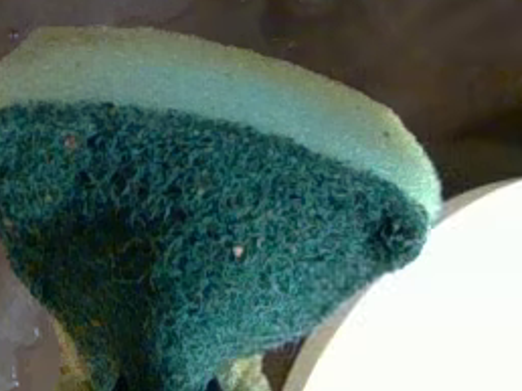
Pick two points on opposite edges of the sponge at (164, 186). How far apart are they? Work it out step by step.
Physical size ≈ 4.5 cm
Edge pixels: (26, 285), (318, 78)
Size in pixels = √((318 - 26)² + (285 - 78)²) = 358 px
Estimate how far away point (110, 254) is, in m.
0.078
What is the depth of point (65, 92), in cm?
7.4
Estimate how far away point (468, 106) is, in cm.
20.7
